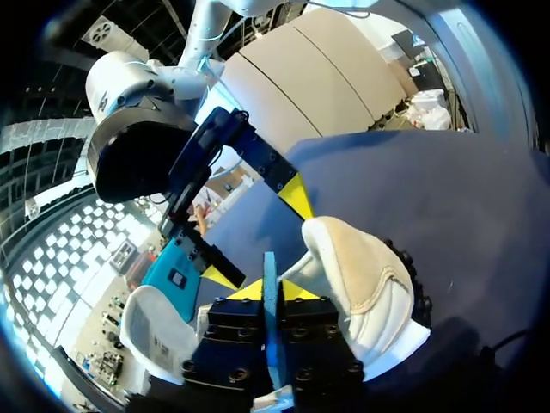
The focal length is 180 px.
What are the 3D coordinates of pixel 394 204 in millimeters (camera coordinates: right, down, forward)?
(155, -8, 196)

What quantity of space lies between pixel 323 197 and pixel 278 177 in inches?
9.48

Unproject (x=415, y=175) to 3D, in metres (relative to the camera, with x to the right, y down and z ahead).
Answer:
(0.197, -0.050, 0.193)

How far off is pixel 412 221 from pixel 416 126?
6.870 feet

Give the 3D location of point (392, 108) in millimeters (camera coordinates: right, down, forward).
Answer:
(1722, -1477, 1913)

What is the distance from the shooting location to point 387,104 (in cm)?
188.8

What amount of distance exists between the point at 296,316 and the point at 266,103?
7.063 ft

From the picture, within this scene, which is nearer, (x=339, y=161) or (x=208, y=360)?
(x=208, y=360)

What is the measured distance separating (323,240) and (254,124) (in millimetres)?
2096

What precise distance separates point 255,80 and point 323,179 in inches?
76.01

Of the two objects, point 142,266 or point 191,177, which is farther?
point 142,266

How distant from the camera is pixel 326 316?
0.071 m

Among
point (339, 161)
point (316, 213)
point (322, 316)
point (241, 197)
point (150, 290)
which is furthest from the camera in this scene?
point (241, 197)

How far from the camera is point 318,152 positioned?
0.555 m

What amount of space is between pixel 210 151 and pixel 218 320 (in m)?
0.111

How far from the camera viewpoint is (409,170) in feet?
0.680

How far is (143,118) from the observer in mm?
80

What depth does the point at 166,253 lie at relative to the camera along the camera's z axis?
47.1 cm

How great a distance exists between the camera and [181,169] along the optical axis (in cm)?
12.9

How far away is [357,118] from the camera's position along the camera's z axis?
77.67 inches

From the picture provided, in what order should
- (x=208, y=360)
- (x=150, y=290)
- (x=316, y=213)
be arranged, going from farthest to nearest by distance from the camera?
(x=316, y=213) > (x=150, y=290) > (x=208, y=360)

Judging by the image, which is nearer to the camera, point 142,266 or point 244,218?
point 244,218

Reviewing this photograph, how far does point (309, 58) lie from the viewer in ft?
5.264
